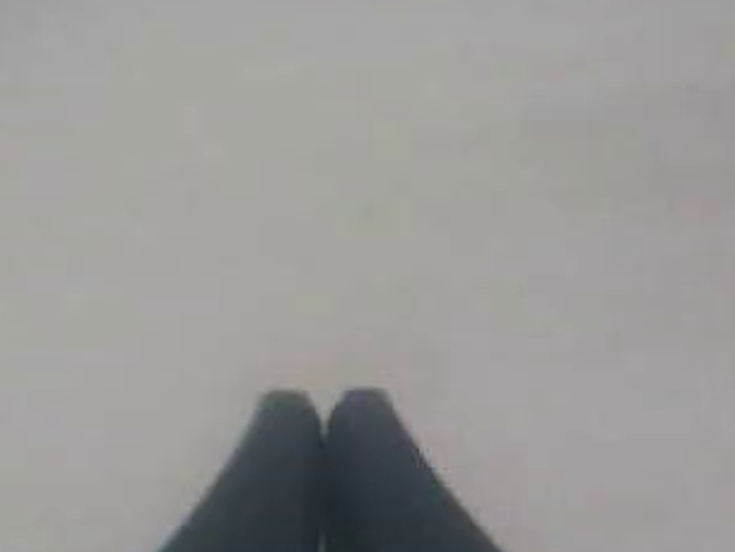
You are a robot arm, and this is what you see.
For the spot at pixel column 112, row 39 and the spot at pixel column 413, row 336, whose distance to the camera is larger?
The spot at pixel column 112, row 39
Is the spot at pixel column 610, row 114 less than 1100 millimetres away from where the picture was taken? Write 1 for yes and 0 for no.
1
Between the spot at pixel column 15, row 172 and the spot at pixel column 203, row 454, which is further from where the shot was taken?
The spot at pixel column 15, row 172
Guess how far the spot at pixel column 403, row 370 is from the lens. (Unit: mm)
394 millimetres
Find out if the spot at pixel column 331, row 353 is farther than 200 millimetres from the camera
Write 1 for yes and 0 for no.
1
